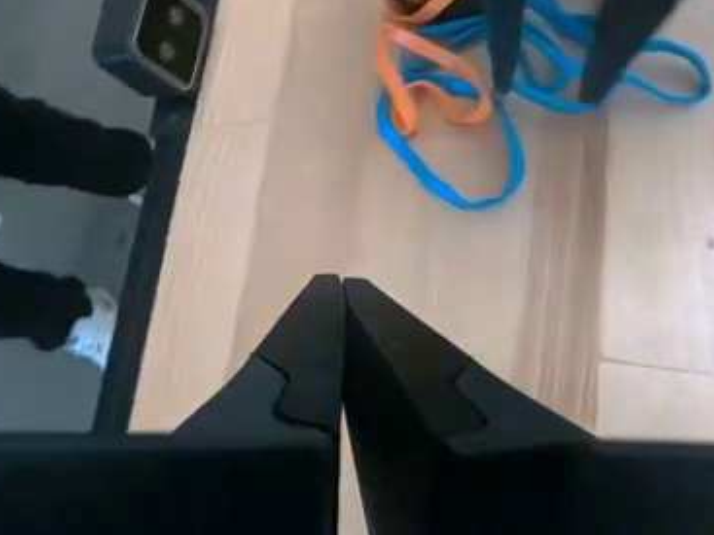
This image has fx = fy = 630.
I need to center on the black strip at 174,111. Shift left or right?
left
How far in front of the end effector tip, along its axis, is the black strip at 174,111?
roughly 21.7 cm
